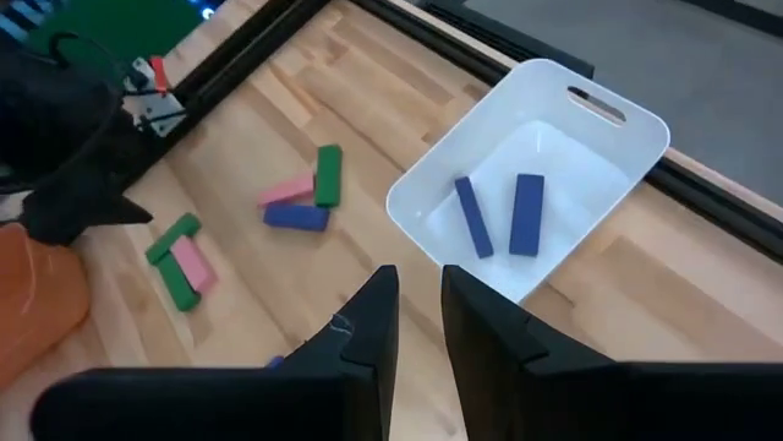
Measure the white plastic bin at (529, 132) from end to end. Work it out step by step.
Actual span ≈ 20.5 cm
Edges: (438, 262), (609, 91)
Span in the image = √((609 − 438)² + (262 − 91)²) = 242 px
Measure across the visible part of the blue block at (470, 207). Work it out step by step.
Actual span ≈ 7.9 cm
Edges: (461, 177), (486, 256)
Span in the image = √((486 − 461)² + (256 − 177)²) = 83 px
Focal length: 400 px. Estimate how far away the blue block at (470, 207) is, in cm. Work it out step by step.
Distance = focal length × actual span ÷ span in the image = 400 × 7.9 ÷ 83 = 38.1 cm
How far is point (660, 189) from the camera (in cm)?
34.8
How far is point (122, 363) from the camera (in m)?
0.455
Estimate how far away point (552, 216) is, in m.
0.367
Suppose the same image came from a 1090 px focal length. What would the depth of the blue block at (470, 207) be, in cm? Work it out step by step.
Distance = focal length × actual span ÷ span in the image = 1090 × 7.9 ÷ 83 = 103.7 cm
